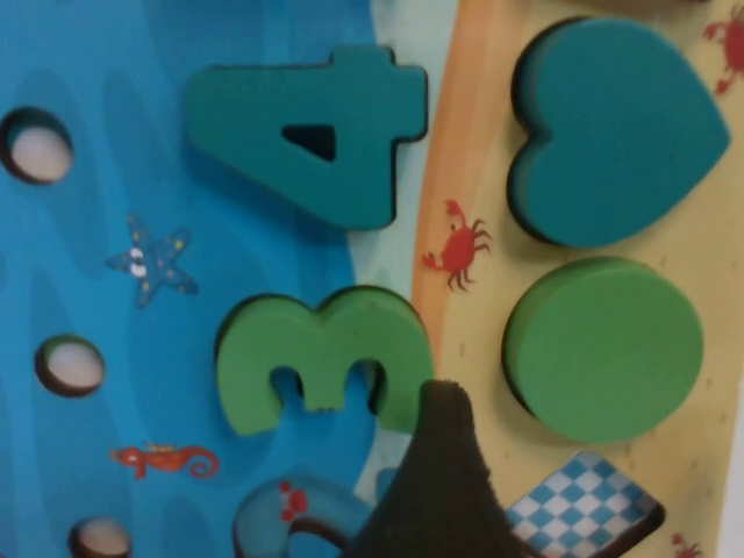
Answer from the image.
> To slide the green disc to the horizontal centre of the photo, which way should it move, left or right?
left
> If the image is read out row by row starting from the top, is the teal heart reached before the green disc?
yes
